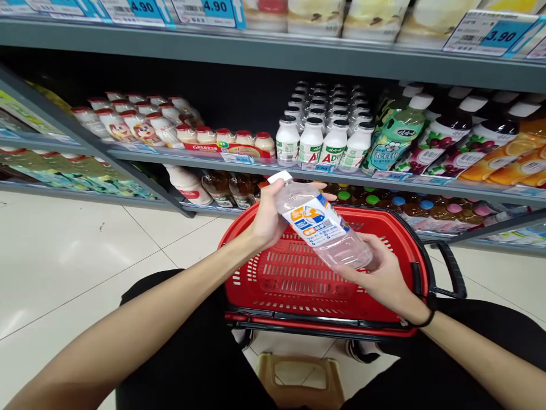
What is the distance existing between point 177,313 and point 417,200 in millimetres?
740

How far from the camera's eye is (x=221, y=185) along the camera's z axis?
0.659 m

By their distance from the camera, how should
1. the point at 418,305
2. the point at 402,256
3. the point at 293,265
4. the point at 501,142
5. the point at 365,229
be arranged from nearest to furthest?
the point at 418,305 < the point at 501,142 < the point at 402,256 < the point at 365,229 < the point at 293,265

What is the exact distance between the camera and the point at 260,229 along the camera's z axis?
23.1 cm

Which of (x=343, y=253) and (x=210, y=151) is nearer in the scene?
(x=343, y=253)

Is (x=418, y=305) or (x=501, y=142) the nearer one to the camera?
(x=418, y=305)

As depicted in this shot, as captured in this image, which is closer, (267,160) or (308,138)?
(308,138)

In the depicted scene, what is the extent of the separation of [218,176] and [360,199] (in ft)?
1.678

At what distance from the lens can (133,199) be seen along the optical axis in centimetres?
90.0

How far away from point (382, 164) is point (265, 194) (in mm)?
307

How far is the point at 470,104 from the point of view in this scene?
234 mm

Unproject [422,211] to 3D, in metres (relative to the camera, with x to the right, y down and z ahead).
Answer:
(0.511, 0.032, 0.553)

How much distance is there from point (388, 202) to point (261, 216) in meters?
0.558

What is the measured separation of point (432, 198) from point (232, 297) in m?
0.795

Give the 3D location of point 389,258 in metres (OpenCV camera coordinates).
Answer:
(0.163, 0.099, 0.232)

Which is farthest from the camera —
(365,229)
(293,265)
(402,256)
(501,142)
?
(293,265)

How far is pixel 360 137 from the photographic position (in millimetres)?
331

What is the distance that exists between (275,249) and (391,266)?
22.20 inches

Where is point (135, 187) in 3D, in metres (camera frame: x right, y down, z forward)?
(-0.516, -0.089, 0.780)

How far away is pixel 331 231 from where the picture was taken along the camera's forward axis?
21.6 cm

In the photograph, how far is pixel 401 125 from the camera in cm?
28.5

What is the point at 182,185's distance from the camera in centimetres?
68.5

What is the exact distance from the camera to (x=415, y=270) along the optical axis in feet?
1.260
